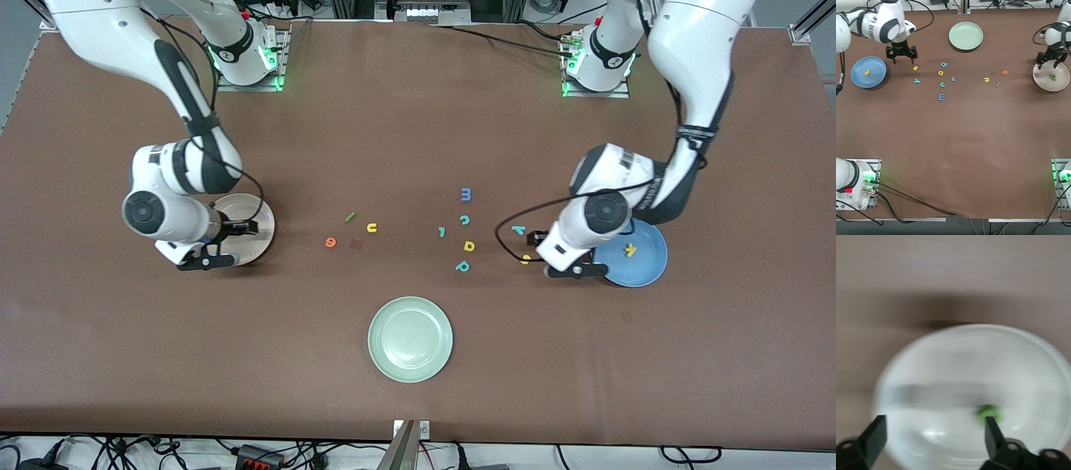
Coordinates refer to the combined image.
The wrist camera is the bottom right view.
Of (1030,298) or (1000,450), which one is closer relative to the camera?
(1000,450)

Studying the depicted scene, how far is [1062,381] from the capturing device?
0.18m

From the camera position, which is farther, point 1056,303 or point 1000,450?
point 1056,303

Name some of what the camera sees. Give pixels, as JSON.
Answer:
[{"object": "green letter", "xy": [989, 414]}]

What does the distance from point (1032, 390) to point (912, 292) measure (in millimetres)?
154

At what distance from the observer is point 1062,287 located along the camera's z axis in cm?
16.9

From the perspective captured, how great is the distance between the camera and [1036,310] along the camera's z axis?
176mm

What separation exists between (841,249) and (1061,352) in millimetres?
224

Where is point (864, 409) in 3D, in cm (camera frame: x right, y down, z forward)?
(-10.2, 6.6, 21.4)

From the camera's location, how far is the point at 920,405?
0.667 feet

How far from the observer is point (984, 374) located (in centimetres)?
19.2

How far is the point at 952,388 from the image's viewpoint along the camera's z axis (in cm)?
19.7

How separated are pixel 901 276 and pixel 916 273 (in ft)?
0.04

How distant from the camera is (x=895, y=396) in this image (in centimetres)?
19.0

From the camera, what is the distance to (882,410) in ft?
0.61

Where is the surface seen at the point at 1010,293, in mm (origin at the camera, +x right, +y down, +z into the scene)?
(51, -53, 171)

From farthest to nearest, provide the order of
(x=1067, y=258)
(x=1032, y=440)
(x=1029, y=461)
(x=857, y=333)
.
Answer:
(x=1032, y=440)
(x=857, y=333)
(x=1067, y=258)
(x=1029, y=461)

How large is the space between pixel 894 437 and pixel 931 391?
0.215 ft
